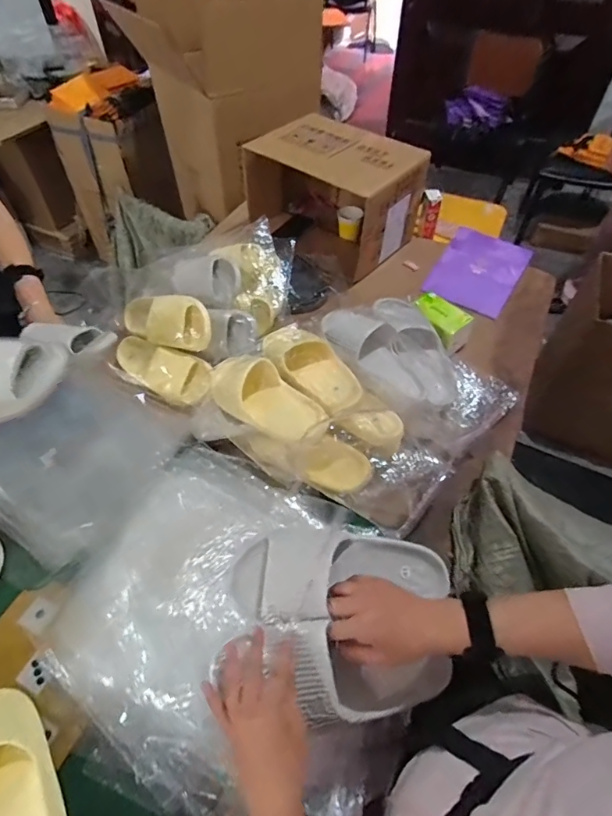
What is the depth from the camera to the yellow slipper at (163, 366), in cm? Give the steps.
Edge pixels: (115, 357), (210, 388)
Real size parallel to the image plane ≈ 21.3 cm
Size in the image = √((210 − 115)² + (388 − 357)²) = 100 px
Focal length ≈ 440 px
Distance from the camera = focal length × real size ÷ size in the image = 440 × 21.3 ÷ 100 = 93.7 cm
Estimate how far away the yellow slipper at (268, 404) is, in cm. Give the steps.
Edge pixels: (219, 364), (302, 438)
Real size parallel to the image plane ≈ 18.9 cm
Size in the image = √((302 − 219)² + (438 − 364)²) = 111 px
Distance from the camera = focal length × real size ÷ size in the image = 440 × 18.9 ÷ 111 = 74.9 cm
